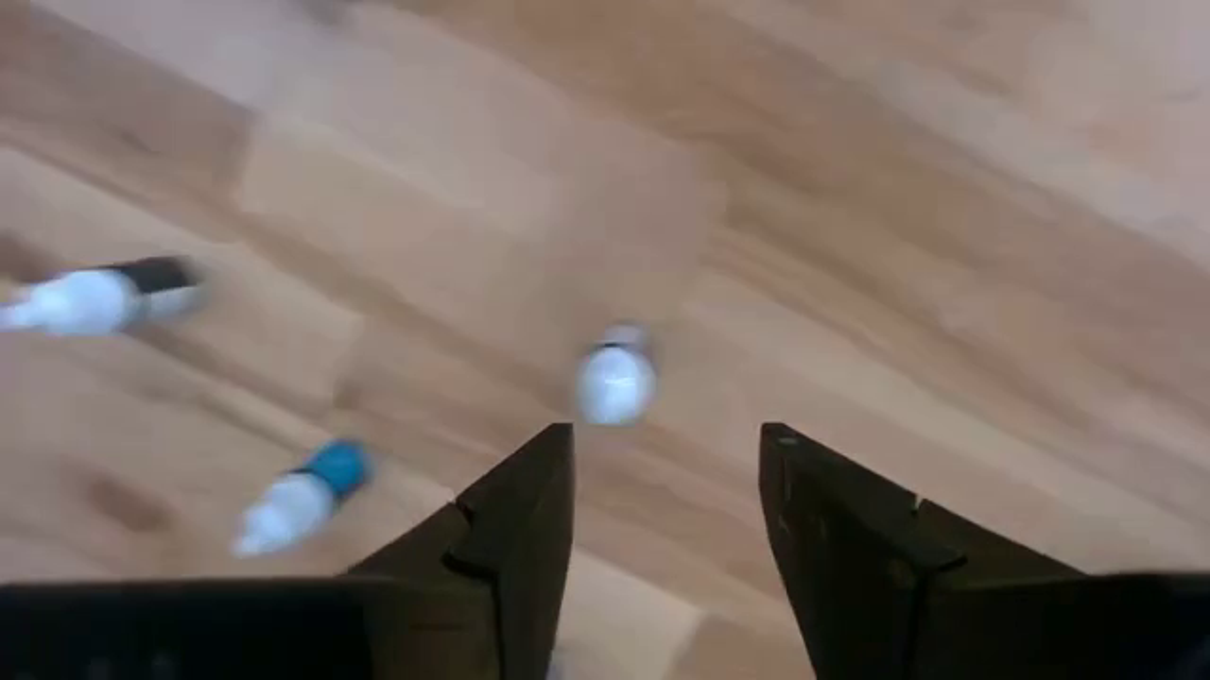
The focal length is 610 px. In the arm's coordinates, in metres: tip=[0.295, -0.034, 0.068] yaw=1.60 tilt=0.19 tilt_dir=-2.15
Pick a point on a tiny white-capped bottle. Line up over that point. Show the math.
Tiny white-capped bottle: at (615, 384)
Going straight down, the gripper lands at: (689, 348)
Error right in the image ~ -0.016 m
Error up in the image ~ -0.002 m
Image right, in the arm's axes = (cos(yaw), sin(yaw)) = (cos(1.60), sin(1.60)) = (-0.029, 1.000)
Image up, in the arm's axes = (-sin(yaw), cos(yaw)) = (-1.000, -0.029)
Move = error right * image right + error up * image up = -0.016 * (-0.029, 1.000) + (-0.002) * (-1.000, -0.029) = (0.002, -0.016) m
Goal = tip + move = (0.295, -0.034) + (0.002, -0.016) = (0.297, -0.050) m
Length of the move = sqrt(0.002**2 + (-0.016)**2) = 0.016 m
Lined up to begin with (within 0.02 m)? 0.016 < 0.02, so yes
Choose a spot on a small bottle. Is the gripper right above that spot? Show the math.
Small bottle: at (309, 492)
Going straight down, the gripper lands at: (689, 348)
Error right in the image ~ -0.108 m
Error up in the image ~ -0.042 m
Image right, in the arm's axes = (cos(yaw), sin(yaw)) = (cos(1.60), sin(1.60)) = (-0.029, 1.000)
Image up, in the arm's axes = (-sin(yaw), cos(yaw)) = (-1.000, -0.029)
Move = error right * image right + error up * image up = -0.108 * (-0.029, 1.000) + (-0.042) * (-1.000, -0.029) = (0.045, -0.107) m
Goal = tip + move = (0.295, -0.034) + (0.045, -0.107) = (0.340, -0.141) m
Length of the move = sqrt(0.045**2 + (-0.107)**2) = 0.116 m
Lined up (within 0.02 m)? 0.116 >= 0.02, so no
